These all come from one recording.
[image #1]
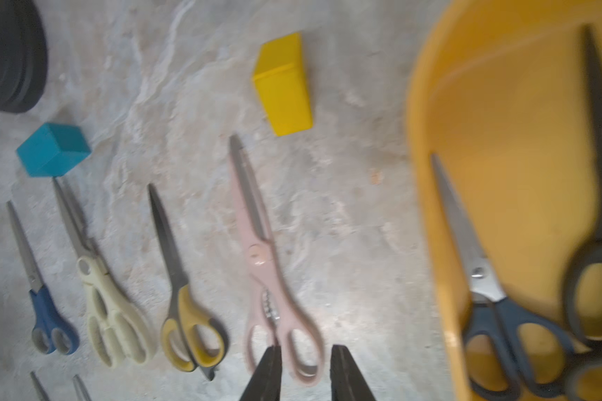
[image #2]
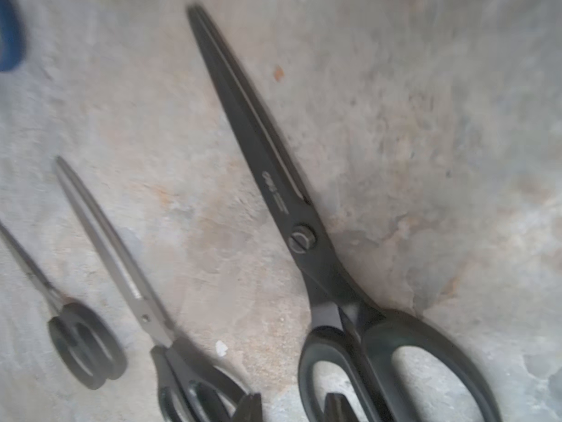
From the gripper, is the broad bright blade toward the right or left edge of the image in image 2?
left

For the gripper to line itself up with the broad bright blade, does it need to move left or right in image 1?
right

